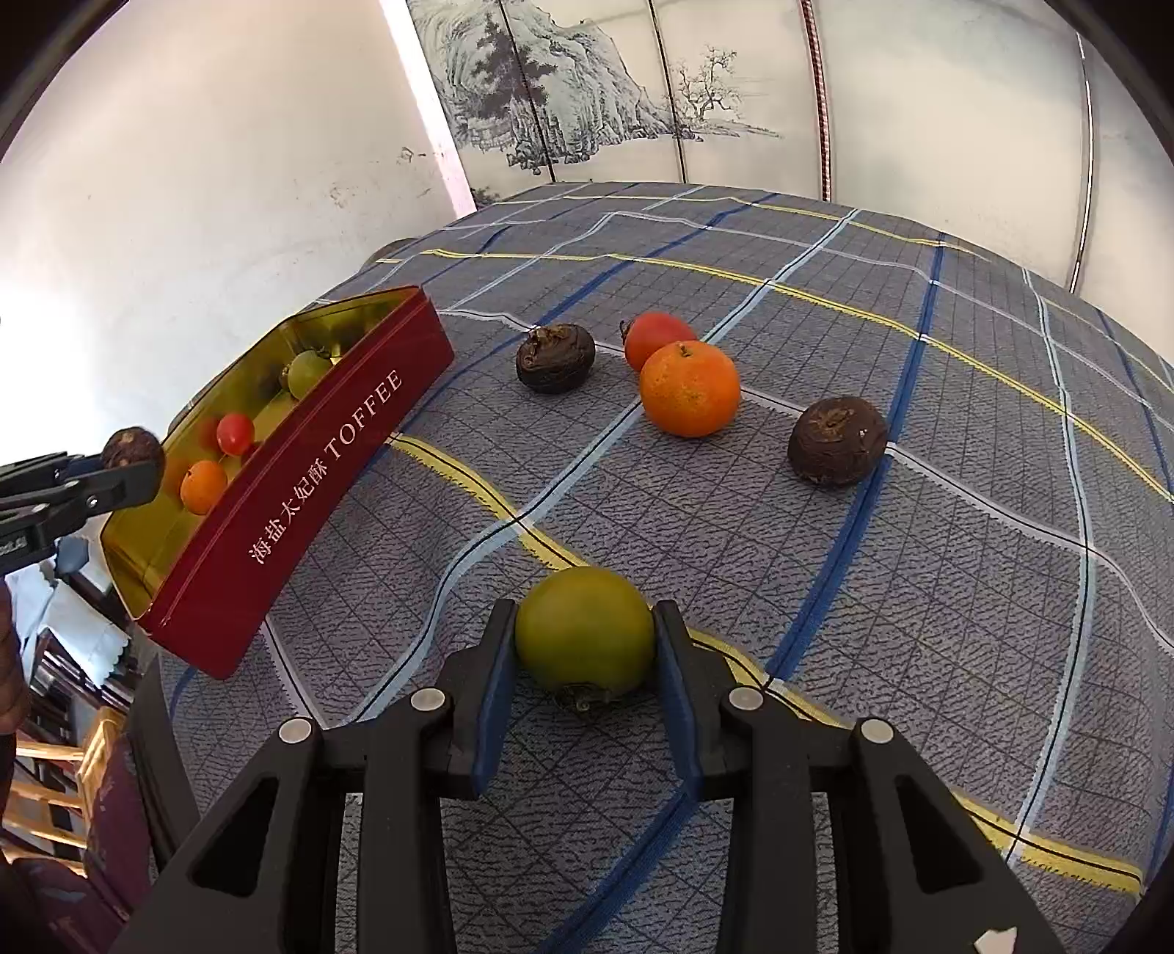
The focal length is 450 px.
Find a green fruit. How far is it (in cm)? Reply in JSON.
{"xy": [585, 637], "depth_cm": 10.1}
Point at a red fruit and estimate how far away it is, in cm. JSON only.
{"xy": [654, 329], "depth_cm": 18.9}
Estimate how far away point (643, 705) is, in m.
0.111
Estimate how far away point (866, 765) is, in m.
0.055
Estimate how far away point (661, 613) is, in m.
0.111
